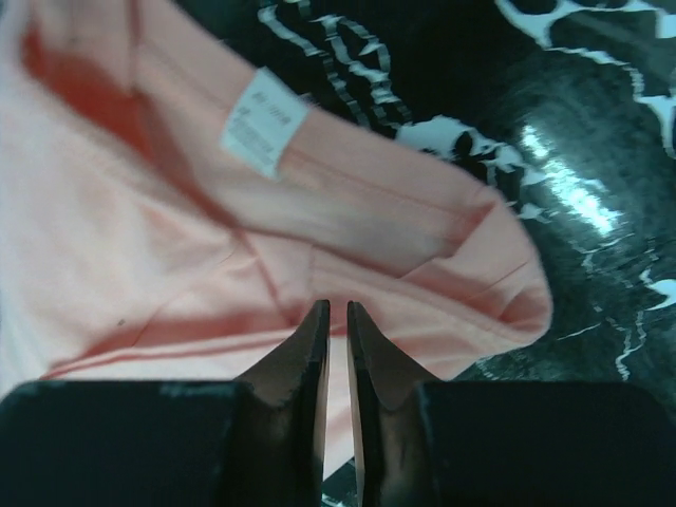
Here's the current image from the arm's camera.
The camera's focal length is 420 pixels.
In the real world, how wide is the white tag in cm? Answer in a sentence. It measures about 2.2 centimeters.
which one closer to camera, the white tag or the salmon-pink t-shirt? Answer in a sentence. It looks like the white tag is nearer.
In the actual world, the salmon-pink t-shirt at (x=127, y=243) is how far from the white tag at (x=264, y=123) in cm? Tell me briefly. Somewhere around 7.7 centimeters.
